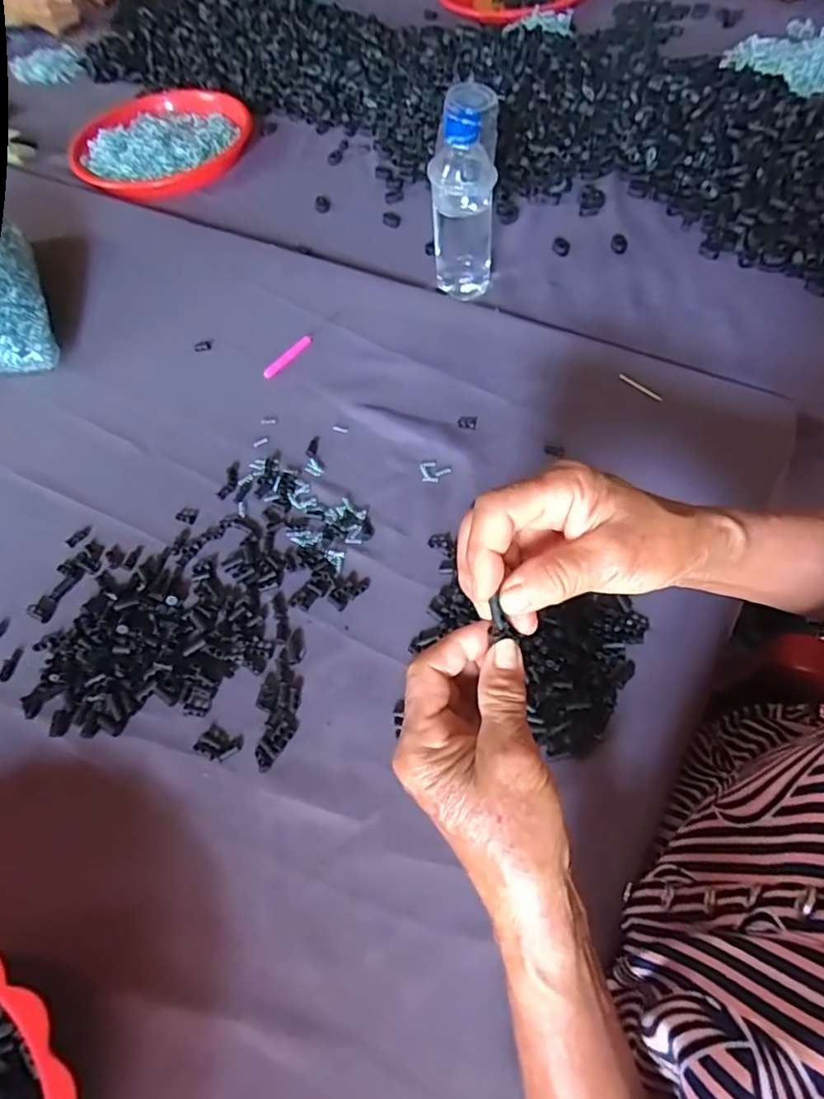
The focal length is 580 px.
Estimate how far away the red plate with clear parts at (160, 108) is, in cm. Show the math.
Endpoints: (69, 166), (253, 125)
Actual size ≈ 26.4 cm
Apparent size = √((253 - 69)² + (166 - 125)²) = 189 px
Distance from the camera = focal length × actual size / apparent size = 580 × 26.4 / 189 = 81.0 cm
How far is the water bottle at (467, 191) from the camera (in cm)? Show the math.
Endpoints: (461, 82), (461, 300)
Actual size ≈ 21.5 cm
Apparent size = 300 - 82 = 218 px
Distance from the camera = focal length × actual size / apparent size = 580 × 21.5 / 218 = 57.2 cm
